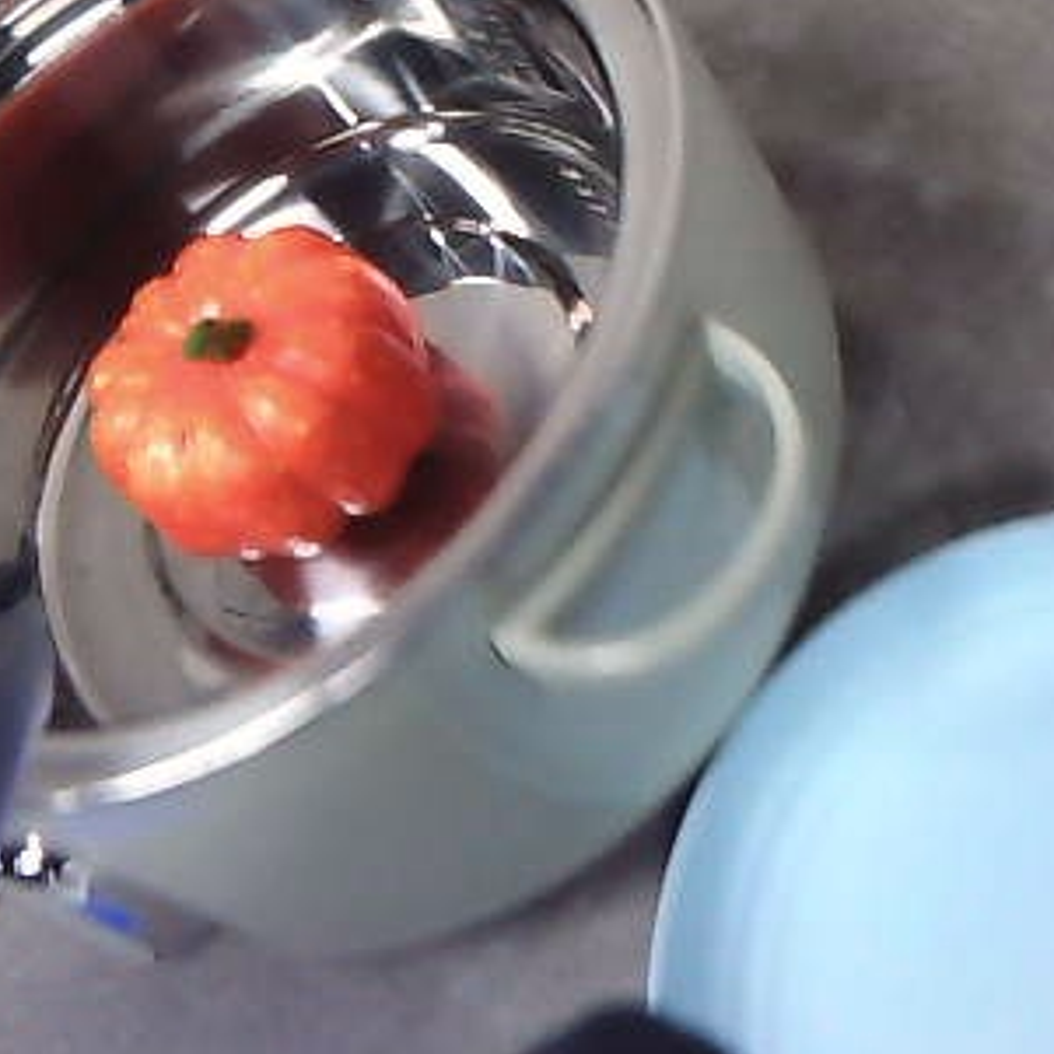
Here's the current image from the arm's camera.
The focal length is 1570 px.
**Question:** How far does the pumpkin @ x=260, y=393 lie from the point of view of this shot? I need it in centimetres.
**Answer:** 35.1 cm.

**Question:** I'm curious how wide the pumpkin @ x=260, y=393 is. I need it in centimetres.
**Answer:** 7.6 cm.

